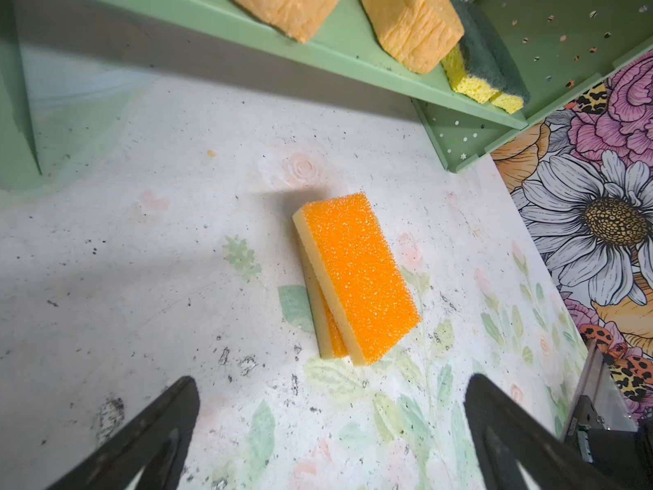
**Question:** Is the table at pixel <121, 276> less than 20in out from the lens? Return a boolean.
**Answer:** true

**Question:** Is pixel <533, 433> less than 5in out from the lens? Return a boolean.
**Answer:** true

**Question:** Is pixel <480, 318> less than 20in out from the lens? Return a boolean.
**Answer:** true

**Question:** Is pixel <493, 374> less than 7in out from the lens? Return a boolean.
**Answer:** false

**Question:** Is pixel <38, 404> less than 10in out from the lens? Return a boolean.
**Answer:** true

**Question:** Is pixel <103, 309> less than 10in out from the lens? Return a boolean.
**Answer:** true

